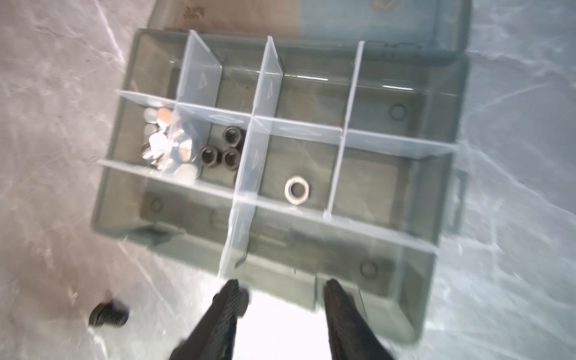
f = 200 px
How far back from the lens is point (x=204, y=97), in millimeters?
211 millimetres
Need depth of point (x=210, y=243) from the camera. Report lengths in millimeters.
223 millimetres
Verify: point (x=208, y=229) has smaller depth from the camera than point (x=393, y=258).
no
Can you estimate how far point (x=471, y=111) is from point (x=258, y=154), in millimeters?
196 millimetres
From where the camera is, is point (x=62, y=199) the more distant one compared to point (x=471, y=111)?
yes
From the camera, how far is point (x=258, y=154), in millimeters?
188 millimetres
